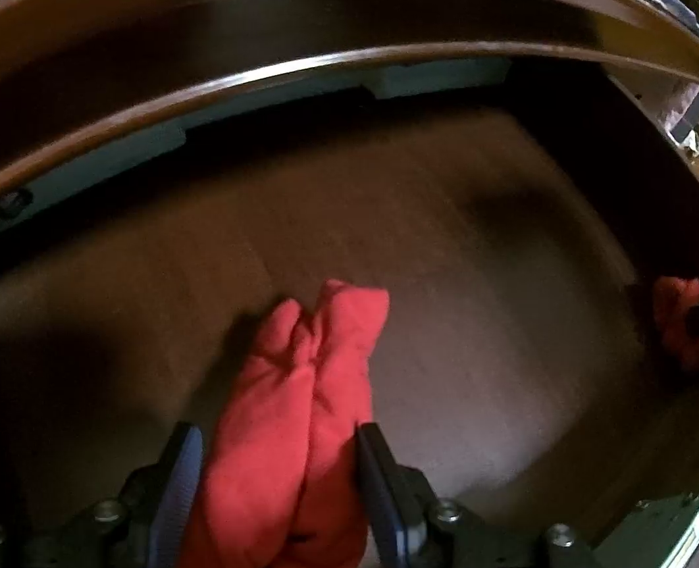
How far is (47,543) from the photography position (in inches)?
1.87

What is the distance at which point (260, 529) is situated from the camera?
84 mm

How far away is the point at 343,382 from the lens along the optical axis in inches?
4.33

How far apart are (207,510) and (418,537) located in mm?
54

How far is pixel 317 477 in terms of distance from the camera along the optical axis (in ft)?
0.301

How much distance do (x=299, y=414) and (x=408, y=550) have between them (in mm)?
47

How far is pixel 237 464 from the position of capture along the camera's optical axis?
0.090 metres

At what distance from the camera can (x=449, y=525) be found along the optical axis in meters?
0.067

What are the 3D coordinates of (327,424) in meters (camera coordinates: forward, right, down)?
(0.100, -0.005, 0.036)

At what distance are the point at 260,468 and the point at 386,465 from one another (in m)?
0.031

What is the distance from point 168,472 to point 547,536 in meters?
0.086

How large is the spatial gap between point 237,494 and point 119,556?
38 mm

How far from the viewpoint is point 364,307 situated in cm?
12.7

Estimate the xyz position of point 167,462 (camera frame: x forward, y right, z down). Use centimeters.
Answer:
(8.1, -4.2, 4.2)

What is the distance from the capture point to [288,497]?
8.7cm

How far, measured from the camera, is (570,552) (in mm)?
58

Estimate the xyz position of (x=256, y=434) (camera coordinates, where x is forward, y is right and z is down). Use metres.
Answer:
(0.094, -0.023, 0.038)
